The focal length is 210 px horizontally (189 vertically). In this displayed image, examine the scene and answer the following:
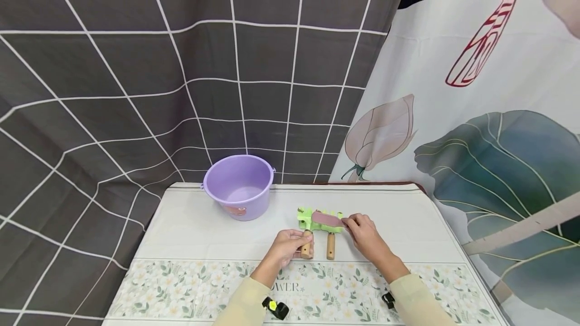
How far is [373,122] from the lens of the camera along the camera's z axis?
0.627m

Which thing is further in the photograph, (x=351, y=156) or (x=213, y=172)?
(x=351, y=156)

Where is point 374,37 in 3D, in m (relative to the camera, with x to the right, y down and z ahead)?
(0.178, -0.283, 0.432)

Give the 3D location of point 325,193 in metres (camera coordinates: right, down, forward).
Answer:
(0.149, 0.133, 0.826)

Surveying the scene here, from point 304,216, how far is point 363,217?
0.578 feet

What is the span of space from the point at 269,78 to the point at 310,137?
0.234 metres

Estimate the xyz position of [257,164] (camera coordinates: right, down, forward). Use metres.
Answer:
(-0.091, 0.005, 0.661)

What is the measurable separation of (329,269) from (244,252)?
254 millimetres

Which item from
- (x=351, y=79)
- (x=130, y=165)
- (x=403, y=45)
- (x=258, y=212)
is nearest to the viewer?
(x=403, y=45)

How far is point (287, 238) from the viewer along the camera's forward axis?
1.772 feet

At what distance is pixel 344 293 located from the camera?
569 millimetres

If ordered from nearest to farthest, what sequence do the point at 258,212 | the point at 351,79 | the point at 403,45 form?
the point at 403,45 → the point at 351,79 → the point at 258,212

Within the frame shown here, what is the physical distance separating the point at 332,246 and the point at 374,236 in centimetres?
16.3

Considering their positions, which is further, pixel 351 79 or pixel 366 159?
pixel 366 159

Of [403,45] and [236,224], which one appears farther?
[236,224]

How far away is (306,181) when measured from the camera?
2.690 ft

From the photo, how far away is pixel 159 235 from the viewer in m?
0.663

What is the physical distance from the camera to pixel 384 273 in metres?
0.483

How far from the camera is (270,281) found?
47.0 cm

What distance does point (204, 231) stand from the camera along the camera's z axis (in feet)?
2.248

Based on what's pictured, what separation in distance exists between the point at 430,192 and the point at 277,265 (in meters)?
0.650

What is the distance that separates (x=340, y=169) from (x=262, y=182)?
303 millimetres

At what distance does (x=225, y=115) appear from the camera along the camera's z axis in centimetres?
57.9
